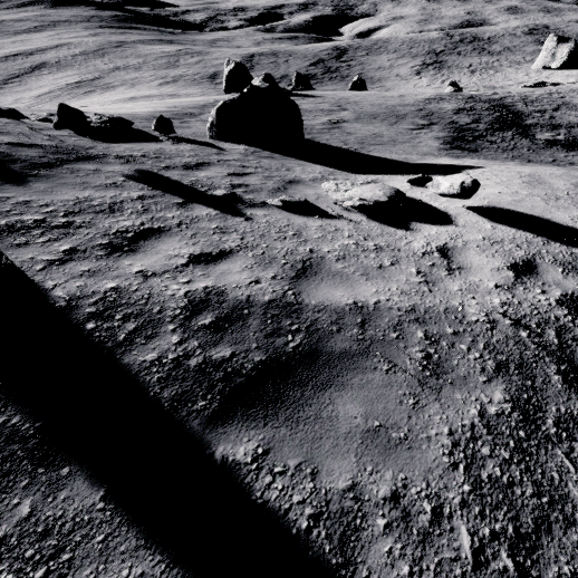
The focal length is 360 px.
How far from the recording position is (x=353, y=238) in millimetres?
5390

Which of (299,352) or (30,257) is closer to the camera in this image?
(299,352)

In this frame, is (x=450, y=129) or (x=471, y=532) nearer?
(x=471, y=532)

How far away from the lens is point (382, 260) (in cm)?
479

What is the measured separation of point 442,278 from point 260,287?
2.37 m

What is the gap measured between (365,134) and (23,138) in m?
12.1

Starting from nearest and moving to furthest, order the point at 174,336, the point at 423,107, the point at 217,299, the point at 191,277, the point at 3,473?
the point at 3,473, the point at 174,336, the point at 217,299, the point at 191,277, the point at 423,107

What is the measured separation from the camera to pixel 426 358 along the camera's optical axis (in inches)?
129

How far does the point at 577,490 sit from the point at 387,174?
817 cm

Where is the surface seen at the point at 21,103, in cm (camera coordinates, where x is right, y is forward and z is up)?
(-4088, 5708, 2863)

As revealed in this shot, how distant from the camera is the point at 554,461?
257cm

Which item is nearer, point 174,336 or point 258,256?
point 174,336

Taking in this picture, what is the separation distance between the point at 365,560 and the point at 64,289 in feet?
10.8

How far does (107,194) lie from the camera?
19.1 feet

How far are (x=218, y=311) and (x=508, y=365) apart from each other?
281cm

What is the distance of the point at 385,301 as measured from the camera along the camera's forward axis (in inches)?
152

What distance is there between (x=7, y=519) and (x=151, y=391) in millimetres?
990

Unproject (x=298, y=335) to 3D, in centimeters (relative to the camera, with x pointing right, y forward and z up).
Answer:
(10, 335, -43)

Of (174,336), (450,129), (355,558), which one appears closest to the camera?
(355,558)

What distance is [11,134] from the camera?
790 cm

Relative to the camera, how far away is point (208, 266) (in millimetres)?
4145

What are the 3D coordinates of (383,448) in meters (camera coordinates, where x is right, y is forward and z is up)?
(0.69, 2.57, -1.15)

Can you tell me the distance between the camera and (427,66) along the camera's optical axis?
61860 millimetres
